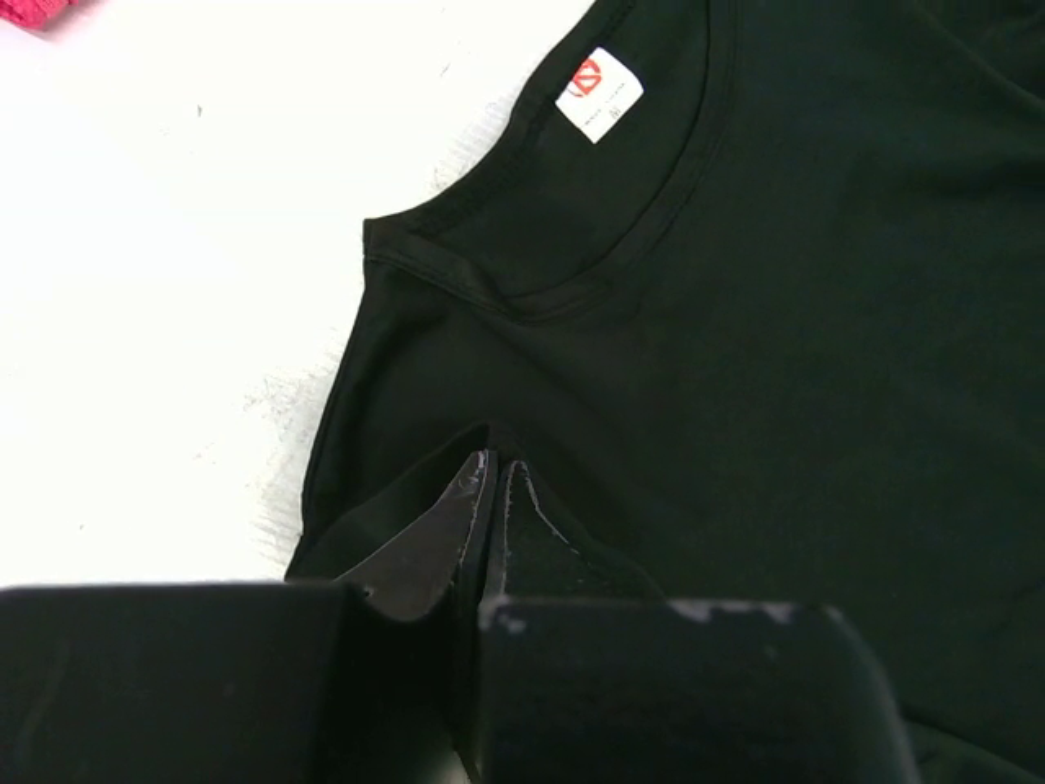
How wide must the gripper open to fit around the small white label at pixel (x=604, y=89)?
Side to side, the width of the small white label at pixel (x=604, y=89) is about 0.029 m.
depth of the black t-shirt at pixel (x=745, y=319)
The distance between the camera and the black t-shirt at pixel (x=745, y=319) comes out to 0.269 m.
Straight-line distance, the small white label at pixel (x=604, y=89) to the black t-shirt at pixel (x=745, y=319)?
The small white label at pixel (x=604, y=89) and the black t-shirt at pixel (x=745, y=319) sit about 0.108 m from each other.
